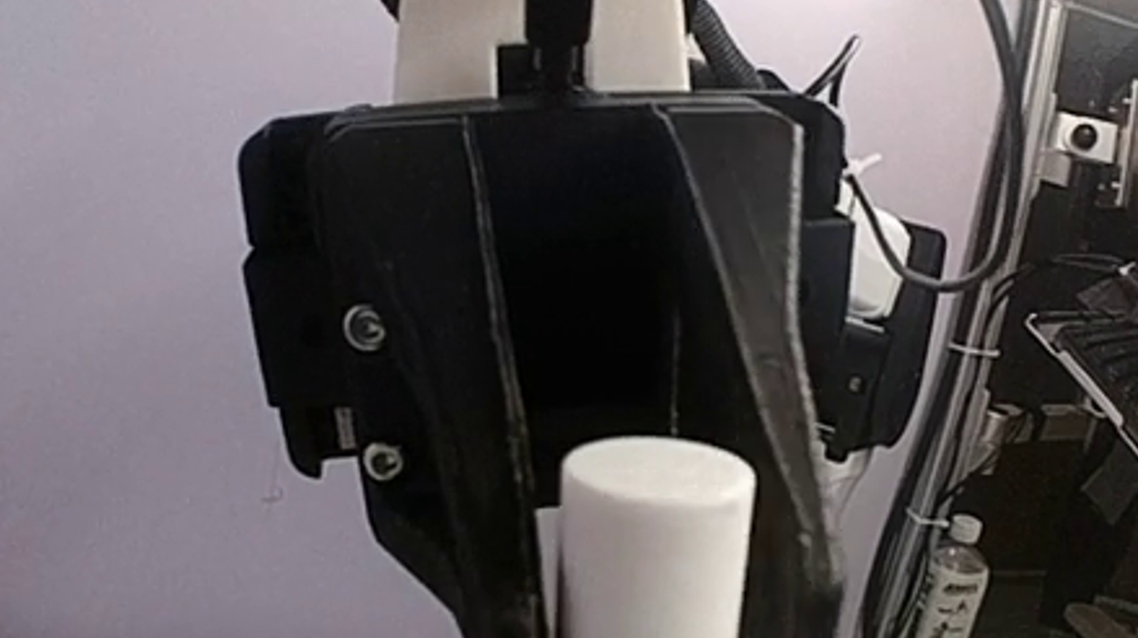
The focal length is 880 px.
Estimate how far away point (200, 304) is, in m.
0.595
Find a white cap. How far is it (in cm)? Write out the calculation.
Pixel: (657, 509)
Opposite edges: (560, 625), (736, 634)
Apparent span = sqrt((736 - 560)^2 + (634 - 625)^2) = 176 px
Real span: about 1.4 cm
Distance from the camera = focal length * real span / apparent span = 880 * 1.4 / 176 = 7.0 cm
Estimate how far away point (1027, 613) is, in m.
1.414
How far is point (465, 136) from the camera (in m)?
0.118
